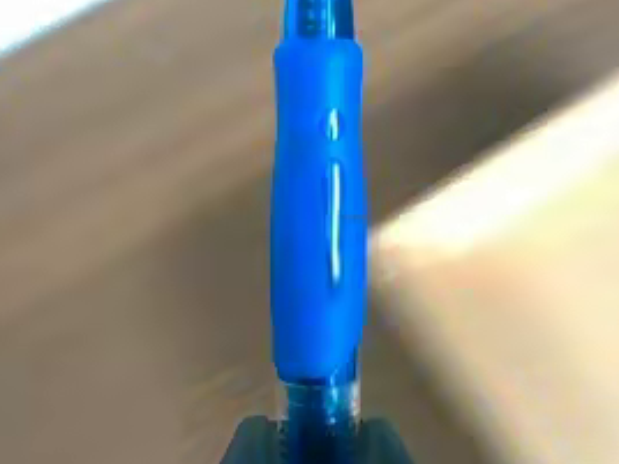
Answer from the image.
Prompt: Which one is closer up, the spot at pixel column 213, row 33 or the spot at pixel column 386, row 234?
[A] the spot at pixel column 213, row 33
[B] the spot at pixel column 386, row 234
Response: [B]

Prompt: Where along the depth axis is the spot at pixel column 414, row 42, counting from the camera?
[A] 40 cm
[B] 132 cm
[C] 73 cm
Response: [A]

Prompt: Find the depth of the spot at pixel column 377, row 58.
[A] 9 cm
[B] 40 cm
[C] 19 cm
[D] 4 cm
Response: [B]

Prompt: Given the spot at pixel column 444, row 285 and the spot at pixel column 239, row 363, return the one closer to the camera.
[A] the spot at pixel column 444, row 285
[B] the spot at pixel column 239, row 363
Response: [A]

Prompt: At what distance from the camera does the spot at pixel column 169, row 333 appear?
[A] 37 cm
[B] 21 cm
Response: [A]

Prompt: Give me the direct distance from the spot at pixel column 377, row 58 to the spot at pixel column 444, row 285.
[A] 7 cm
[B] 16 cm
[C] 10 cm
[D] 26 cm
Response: [B]

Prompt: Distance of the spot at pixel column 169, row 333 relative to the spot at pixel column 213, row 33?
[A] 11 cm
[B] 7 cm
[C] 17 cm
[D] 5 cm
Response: [C]

